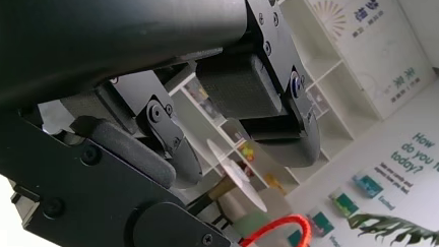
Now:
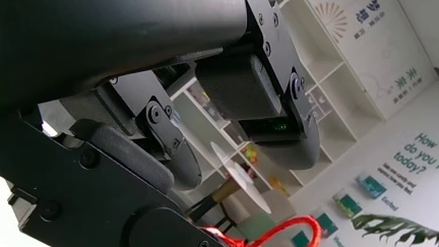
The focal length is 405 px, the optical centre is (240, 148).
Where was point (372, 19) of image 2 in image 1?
[371, 18]
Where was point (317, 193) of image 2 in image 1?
[314, 192]
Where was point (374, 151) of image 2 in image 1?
[371, 151]
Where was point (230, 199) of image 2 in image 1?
[226, 197]
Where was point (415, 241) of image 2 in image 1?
[410, 241]
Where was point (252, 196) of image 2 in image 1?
[248, 194]
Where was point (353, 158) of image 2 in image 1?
[350, 157]
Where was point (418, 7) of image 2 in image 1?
[416, 6]
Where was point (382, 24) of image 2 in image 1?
[381, 23]
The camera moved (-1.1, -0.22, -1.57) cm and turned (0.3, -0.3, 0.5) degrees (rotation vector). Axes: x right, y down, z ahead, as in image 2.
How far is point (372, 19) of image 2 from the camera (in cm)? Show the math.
Same point in image 1: (371, 18)
Lens distortion: small
Without the rotation = (371, 18) rotated by (-0.3, 0.3, -0.5) degrees = (372, 19)
Parallax in x = 372 - 372 = 0 px, too small to triangulate
Depth ≈ 350.8 cm
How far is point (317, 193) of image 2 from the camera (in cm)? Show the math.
Same point in image 1: (314, 192)
Lens distortion: small
Without the rotation = (314, 192) rotated by (-0.3, 0.3, -0.5) degrees = (317, 194)
Parallax in y = 194 - 193 = 1 px, too small to triangulate
Depth ≈ 384.3 cm
